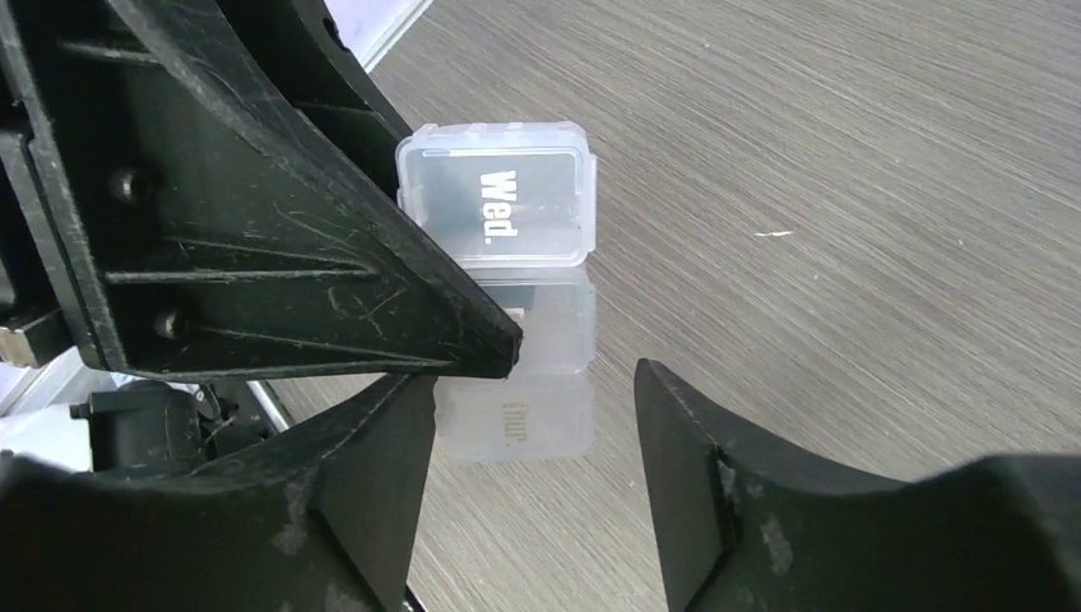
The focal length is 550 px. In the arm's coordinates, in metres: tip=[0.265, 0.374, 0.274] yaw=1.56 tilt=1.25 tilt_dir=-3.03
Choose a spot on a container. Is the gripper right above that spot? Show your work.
Container: at (497, 194)
Spot straight below the gripper: (532, 370)
Gap right in the picture ≈ 0.011 m (as if seen from straight overhead; perspective puts the point's pixel left of the landing spot)
Gap up in the picture ≈ 0.024 m
Picture right, in the arm's axes = (cos(yaw), sin(yaw)) = (cos(1.56), sin(1.56)) = (0.011, 1.000)
Picture up, in the arm's axes = (-sin(yaw), cos(yaw)) = (-1.000, 0.011)
Move = gap right × picture right + gap up × picture up = 0.011 × (0.011, 1.000) + 0.024 × (-1.000, 0.011) = (-0.024, 0.011) m
Target = tip + move = (0.265, 0.374) + (-0.024, 0.011) = (0.241, 0.385) m
Length of the move = √((-0.024)² + 0.011²) = 0.026 m
Lined up (within 0.02 m)? 0.026 ≥ 0.02, so no
